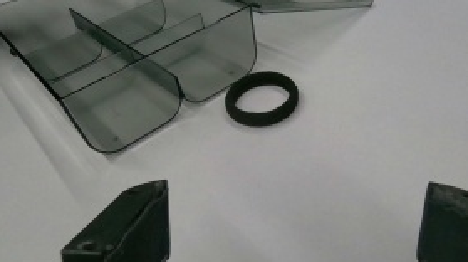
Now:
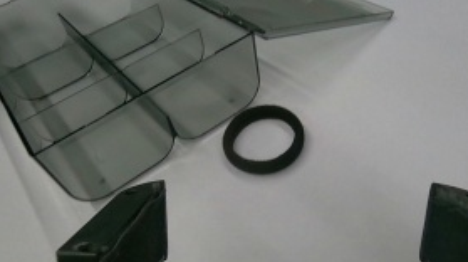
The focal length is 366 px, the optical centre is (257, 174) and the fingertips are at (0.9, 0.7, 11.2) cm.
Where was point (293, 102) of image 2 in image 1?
[287, 71]
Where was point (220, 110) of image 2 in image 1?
[221, 80]
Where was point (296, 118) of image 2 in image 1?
[290, 81]
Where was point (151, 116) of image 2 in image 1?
[158, 84]
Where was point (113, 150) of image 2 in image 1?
[124, 113]
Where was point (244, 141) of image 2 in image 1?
[244, 101]
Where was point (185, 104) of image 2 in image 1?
[189, 74]
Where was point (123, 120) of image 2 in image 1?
[132, 90]
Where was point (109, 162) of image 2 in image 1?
[122, 123]
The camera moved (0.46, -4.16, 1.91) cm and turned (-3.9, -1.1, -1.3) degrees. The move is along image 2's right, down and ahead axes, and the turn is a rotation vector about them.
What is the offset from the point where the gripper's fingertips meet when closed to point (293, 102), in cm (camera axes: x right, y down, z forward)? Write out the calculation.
In image 1: (287, 71)
Lens distortion: small
Without the rotation = (287, 71) rotated by (3.9, 1.1, 1.3) degrees = (297, 44)
Parallax in y = 44 - 102 = -58 px
Pixels from centre = 44 - 174 = -130 px
Depth = (focal length * move down - pixels from centre * move ahead) / parallax = (366 * (-4.16) - (-130) * 1.91) / (-58) = (-1522.56 - (-248.3)) / (-58) = -1274.26 / (-58) = 22.0 cm
Right of the camera = (x - centre x) * depth / focal length = (293 - 257) * 22.0 / 366 = 2.2 cm
Down from the camera = (y - centre y) * depth / focal length = (102 - 174) * 22.0 / 366 = -4.3 cm
From the fingertips = (right, down, depth) - fingertips = (2.2, -4.3, 22.0) - (0.9, 0.7, 11.2) = (1.3, -5.0, 10.8) cm
Between the fingers? no
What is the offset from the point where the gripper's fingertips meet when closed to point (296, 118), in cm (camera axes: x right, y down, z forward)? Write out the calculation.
In image 1: (290, 81)
Lens distortion: small
Without the rotation = (290, 81) rotated by (3.9, 1.1, 1.3) degrees = (300, 55)
Parallax in y = 55 - 118 = -63 px
Pixels from centre = 55 - 174 = -119 px
Depth = (focal length * move down - pixels from centre * move ahead) / parallax = (366 * (-4.16) - (-119) * 1.91) / (-63) = (-1522.56 - (-227.29)) / (-63) = -1295.27 / (-63) = 20.6 cm
Right of the camera = (x - centre x) * depth / focal length = (296 - 257) * 20.6 / 366 = 2.2 cm
Down from the camera = (y - centre y) * depth / focal length = (118 - 174) * 20.6 / 366 = -3.2 cm
From the fingertips = (right, down, depth) - fingertips = (2.2, -3.2, 20.6) - (0.9, 0.7, 11.2) = (1.3, -3.9, 9.4) cm
Between the fingers? no
